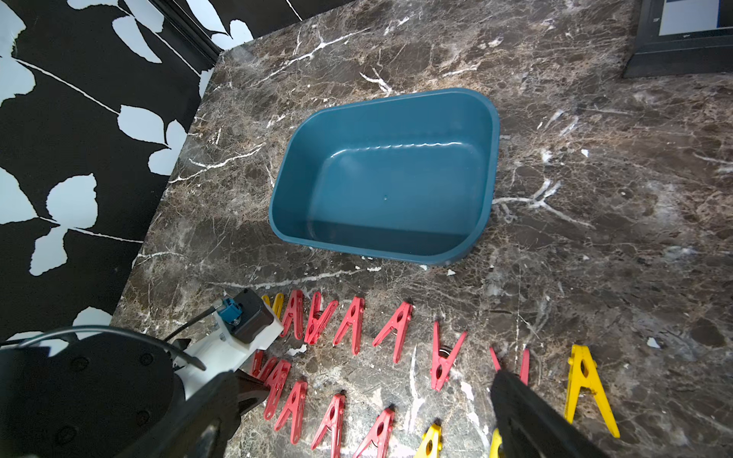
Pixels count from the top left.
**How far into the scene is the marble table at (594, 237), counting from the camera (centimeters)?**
The marble table at (594, 237) sits about 22.3 centimeters away.

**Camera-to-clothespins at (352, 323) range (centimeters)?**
The camera is 28.6 centimeters from the clothespins at (352, 323).

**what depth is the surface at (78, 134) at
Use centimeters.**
Close to 50.6 centimeters.

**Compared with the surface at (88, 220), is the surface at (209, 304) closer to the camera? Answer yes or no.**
Yes.

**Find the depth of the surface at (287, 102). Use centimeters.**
I'd say 47.8 centimeters.

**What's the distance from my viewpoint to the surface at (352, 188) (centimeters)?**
The camera is 34.7 centimeters from the surface at (352, 188).

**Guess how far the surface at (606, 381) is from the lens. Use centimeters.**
The camera is 19.4 centimeters from the surface at (606, 381).

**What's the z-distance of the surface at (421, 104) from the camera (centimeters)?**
Depth: 27.2 centimeters.

